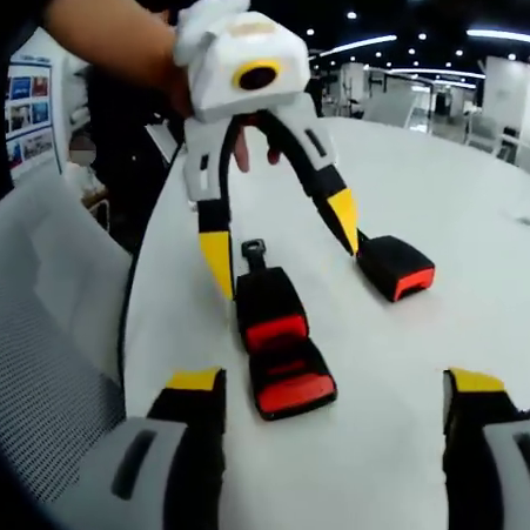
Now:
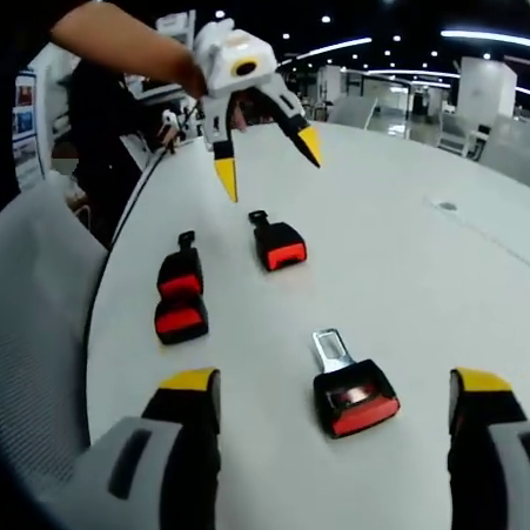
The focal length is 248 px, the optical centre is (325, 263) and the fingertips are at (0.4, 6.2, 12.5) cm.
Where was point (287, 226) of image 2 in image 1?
[398, 240]
